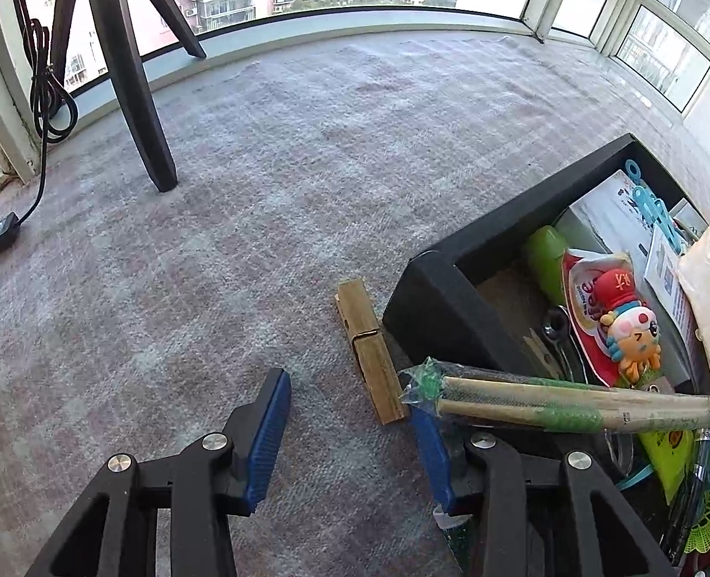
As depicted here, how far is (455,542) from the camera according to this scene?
0.093 m

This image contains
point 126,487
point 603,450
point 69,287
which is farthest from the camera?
point 69,287

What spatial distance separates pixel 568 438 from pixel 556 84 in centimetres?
47.9

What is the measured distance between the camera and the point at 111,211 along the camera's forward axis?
150 mm

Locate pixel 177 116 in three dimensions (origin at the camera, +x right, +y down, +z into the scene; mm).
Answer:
(-130, -126, 195)

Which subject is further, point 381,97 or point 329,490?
point 381,97

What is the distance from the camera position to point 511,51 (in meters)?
0.376

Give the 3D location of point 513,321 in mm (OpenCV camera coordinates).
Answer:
(76, 16, 146)

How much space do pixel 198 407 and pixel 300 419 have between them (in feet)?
0.133

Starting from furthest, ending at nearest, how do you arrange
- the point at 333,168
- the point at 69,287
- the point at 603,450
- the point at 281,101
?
the point at 281,101 → the point at 333,168 → the point at 69,287 → the point at 603,450

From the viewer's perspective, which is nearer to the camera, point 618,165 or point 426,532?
point 426,532

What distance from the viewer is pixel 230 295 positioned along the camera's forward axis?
0.450 ft

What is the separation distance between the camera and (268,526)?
0.096 metres

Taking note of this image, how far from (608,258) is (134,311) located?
0.216m

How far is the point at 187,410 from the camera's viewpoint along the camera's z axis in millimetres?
112

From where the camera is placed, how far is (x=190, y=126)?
0.190 meters

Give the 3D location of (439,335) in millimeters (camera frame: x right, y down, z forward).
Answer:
(28, 15, 106)

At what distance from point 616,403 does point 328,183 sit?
0.168m

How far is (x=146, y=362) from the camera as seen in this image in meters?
0.117

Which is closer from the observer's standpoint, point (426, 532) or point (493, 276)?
point (426, 532)

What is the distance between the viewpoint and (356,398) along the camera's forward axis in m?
0.124

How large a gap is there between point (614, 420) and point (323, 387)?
0.106m
